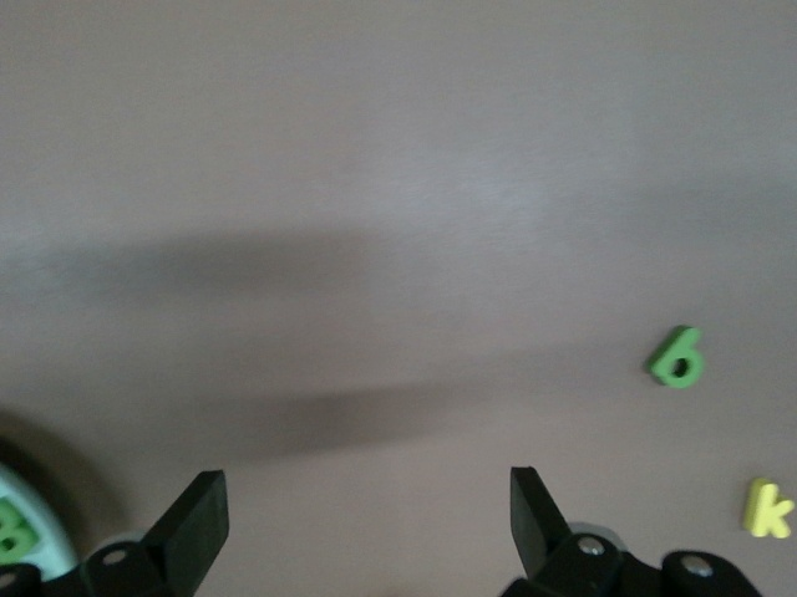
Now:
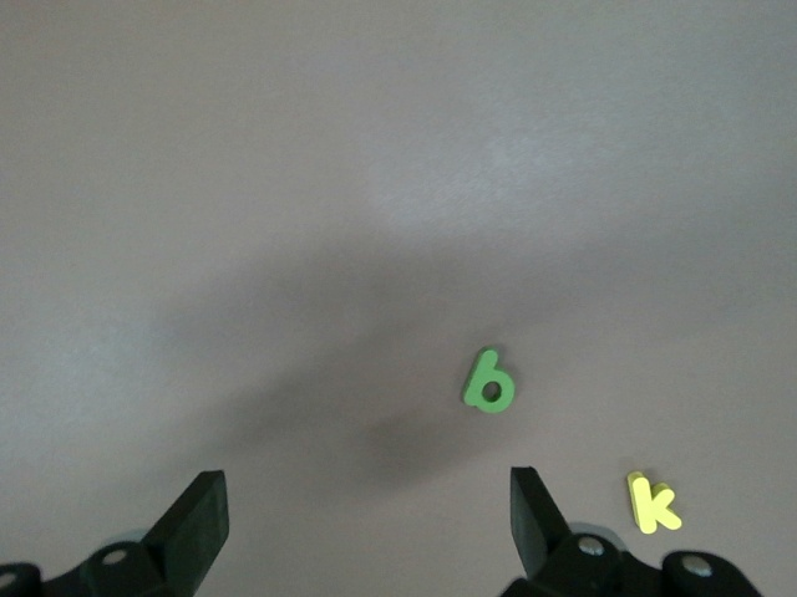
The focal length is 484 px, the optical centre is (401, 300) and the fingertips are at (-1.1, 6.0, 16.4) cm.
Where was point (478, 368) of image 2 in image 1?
[676, 343]
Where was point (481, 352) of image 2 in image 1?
[680, 329]
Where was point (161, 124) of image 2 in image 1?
out of view
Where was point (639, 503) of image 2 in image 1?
[759, 508]
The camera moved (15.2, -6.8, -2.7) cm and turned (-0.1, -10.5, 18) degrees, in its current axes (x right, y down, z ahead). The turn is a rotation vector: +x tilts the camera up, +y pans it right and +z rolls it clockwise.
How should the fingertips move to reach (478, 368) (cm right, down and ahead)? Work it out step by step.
Match in image 1: (676, 343)
Lens distortion: small
Corrected for the turn = (676, 343) rotated by (0.1, 10.5, -18) degrees = (807, 234)
Disparity in x = 807 - 478 = 329 px
Pixels from centre = 807 - 401 = 406 px
Depth = (focal length · move right - pixels from centre · move ahead) / disparity = (484 · 15.2 - 406 · (-2.7)) / 329 = (7356.8 - (-1096.2)) / 329 = 8453 / 329 = 25.7 cm
Right of the camera = (x - centre x) · depth / focal length = (478 - 401) · 25.7 / 484 = 4.1 cm
Down from the camera = (y - centre y) · depth / focal length = (368 - 300) · 25.7 / 484 = 3.6 cm
From the fingertips = (right, down, depth) - fingertips = (4.1, 3.6, 25.7) - (-1.1, 6.0, 16.4) = (5.2, -2.4, 9.3) cm
Would the fingertips close on that exact spot? no
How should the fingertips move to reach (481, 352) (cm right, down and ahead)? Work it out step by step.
Match in image 1: (680, 329)
Lens distortion: small
Corrected for the turn = (680, 329) rotated by (0.1, 10.5, -18) degrees = (807, 217)
Disparity in x = 807 - 481 = 326 px
Pixels from centre = 807 - 401 = 406 px
Depth = (focal length · move right - pixels from centre · move ahead) / disparity = (484 · 15.2 - 406 · (-2.7)) / 326 = (7356.8 - (-1096.2)) / 326 = 8453 / 326 = 25.9 cm
Right of the camera = (x - centre x) · depth / focal length = (481 - 401) · 25.9 / 484 = 4.3 cm
Down from the camera = (y - centre y) · depth / focal length = (352 - 300) · 25.9 / 484 = 2.8 cm
From the fingertips = (right, down, depth) - fingertips = (4.3, 2.8, 25.9) - (-1.1, 6.0, 16.4) = (5.4, -3.2, 9.5) cm
Would the fingertips close on that exact spot? no
